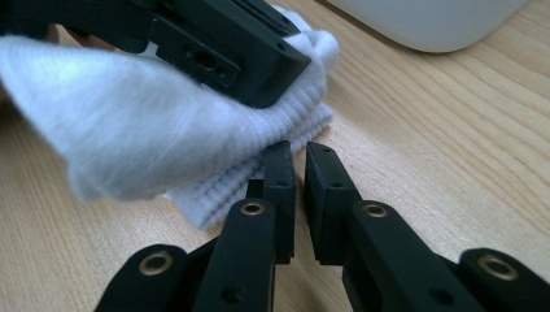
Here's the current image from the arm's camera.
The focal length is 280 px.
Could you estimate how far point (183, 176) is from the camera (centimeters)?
8.5
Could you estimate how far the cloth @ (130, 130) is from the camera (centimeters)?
7.1
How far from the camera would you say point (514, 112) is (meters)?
0.122
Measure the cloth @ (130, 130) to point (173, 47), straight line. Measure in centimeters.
2.6
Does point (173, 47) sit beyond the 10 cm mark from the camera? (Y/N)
N
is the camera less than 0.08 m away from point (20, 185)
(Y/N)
N
